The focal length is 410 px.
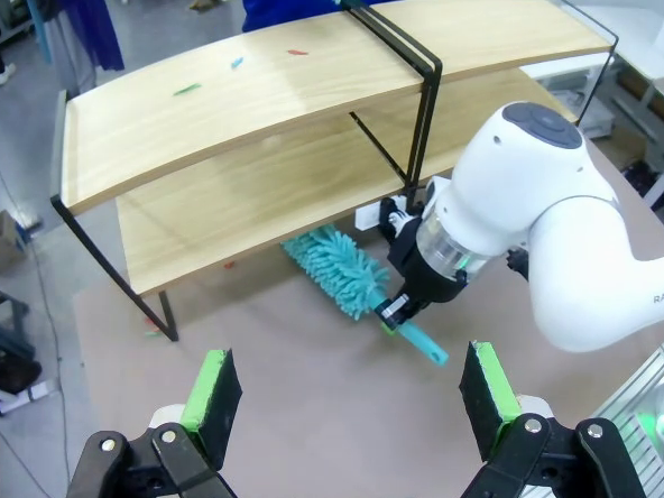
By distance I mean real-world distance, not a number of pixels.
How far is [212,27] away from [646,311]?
9.534ft

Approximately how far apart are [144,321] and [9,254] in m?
1.553

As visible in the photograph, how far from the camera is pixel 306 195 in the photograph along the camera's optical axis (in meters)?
0.566

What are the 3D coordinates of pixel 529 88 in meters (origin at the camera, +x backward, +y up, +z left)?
(-0.697, 0.320, -0.391)

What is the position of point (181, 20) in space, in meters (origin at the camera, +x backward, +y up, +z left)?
(-2.533, 1.679, 1.122)

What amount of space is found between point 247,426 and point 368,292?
0.879 feet

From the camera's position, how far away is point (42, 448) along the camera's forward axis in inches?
47.53

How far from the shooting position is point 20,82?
2.326 metres

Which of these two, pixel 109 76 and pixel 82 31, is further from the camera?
pixel 109 76

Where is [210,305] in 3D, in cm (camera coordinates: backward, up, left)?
(-65.3, -9.4, 20.3)

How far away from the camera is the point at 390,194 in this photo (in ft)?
1.867

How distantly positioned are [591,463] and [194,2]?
342.5cm

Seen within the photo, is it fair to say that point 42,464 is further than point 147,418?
Yes

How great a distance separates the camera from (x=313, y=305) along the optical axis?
2.137ft

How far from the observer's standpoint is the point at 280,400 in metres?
0.573

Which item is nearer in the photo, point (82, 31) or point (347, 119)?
point (347, 119)

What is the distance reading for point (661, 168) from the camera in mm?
1992

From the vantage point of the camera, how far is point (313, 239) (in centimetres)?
61.9

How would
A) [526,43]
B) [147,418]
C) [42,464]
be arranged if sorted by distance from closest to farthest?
[526,43], [147,418], [42,464]

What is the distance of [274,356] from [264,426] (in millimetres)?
111

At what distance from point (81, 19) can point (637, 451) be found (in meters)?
2.888

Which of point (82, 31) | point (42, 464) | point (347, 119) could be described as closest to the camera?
point (347, 119)

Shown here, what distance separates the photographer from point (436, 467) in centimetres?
51.6
